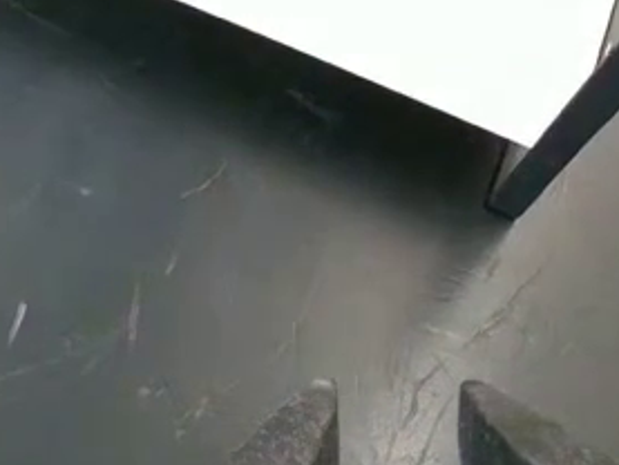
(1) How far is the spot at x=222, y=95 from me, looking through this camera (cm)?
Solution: 23.0 cm
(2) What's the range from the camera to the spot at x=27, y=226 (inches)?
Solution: 8.1 in
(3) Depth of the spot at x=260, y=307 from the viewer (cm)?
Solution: 20.4 cm
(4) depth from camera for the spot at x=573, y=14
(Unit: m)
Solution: 0.203 m
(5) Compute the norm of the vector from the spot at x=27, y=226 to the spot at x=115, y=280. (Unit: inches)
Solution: 1.1 in
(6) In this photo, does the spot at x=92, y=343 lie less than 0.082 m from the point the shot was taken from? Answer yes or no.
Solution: no
